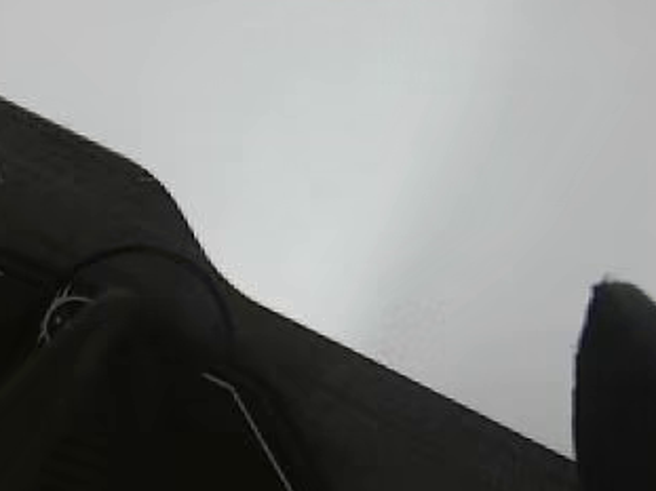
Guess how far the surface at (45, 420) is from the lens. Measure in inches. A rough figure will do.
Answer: about 4 in
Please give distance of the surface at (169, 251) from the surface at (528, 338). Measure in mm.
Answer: about 752 mm
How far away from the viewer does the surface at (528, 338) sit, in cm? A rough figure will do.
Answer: about 35 cm
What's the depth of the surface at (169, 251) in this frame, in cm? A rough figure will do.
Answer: about 107 cm
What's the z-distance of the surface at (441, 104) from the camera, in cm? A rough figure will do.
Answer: about 36 cm
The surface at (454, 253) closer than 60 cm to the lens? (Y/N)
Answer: Y
